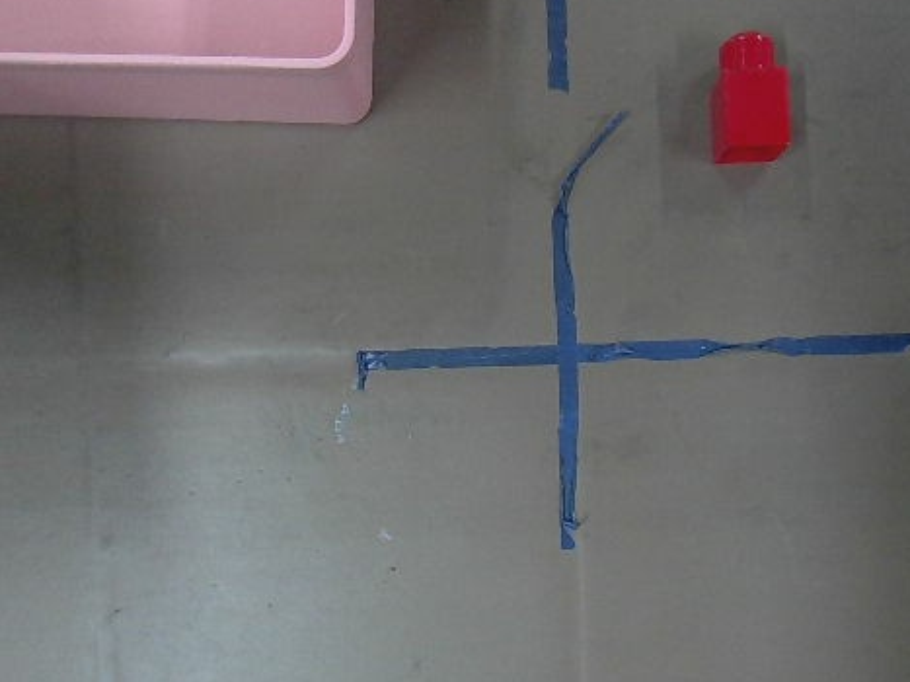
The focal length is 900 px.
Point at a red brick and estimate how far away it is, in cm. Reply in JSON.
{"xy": [749, 98], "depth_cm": 43.3}
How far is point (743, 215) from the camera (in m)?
0.467
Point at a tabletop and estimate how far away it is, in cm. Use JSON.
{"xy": [458, 628], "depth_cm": 47.8}
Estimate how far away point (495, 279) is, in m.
0.470
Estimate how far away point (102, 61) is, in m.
0.368
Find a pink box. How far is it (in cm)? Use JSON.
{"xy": [106, 90], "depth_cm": 40.8}
